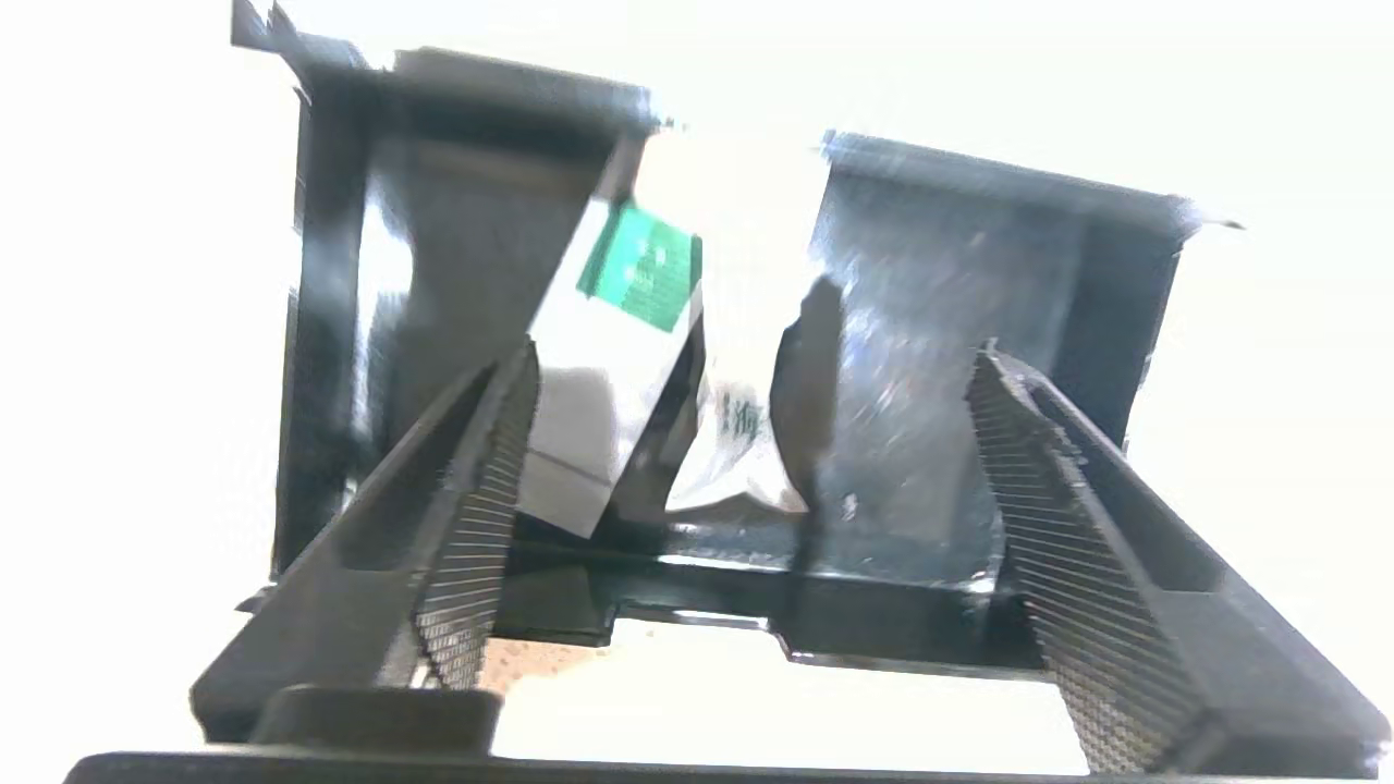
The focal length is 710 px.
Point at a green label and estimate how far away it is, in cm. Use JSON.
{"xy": [640, 273], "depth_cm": 20.6}
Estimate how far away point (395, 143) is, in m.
0.193
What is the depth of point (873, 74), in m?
0.143
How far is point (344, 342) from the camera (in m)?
0.193
